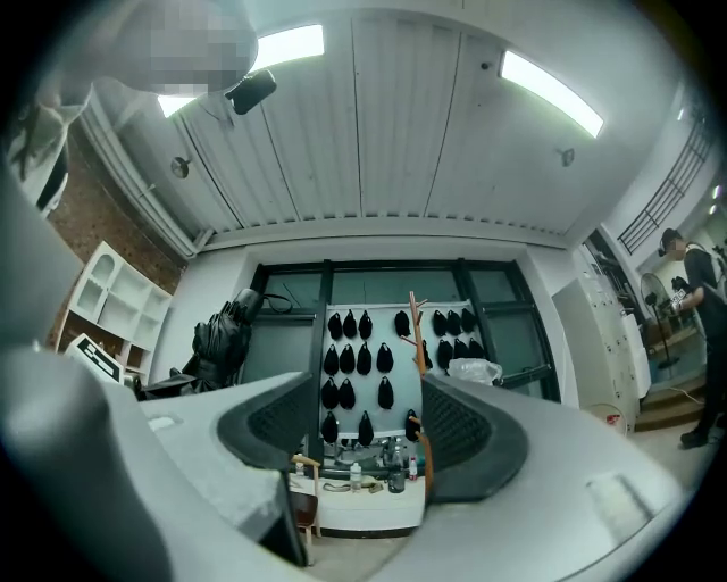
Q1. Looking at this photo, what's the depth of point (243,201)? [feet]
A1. Its depth is about 5.1 feet.

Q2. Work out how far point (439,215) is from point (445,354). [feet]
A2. Best guess: 4.9 feet.

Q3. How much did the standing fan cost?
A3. I can't tell the fan's price from the photo.

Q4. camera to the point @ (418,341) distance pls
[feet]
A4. Roughly 2.8 feet.

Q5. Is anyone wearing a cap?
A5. Yes, the person at right.

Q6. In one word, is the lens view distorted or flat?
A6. Distorted

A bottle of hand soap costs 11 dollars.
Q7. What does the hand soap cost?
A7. 11 dollars

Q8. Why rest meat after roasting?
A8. Resting helps the meat keep its juices when it is sliced.

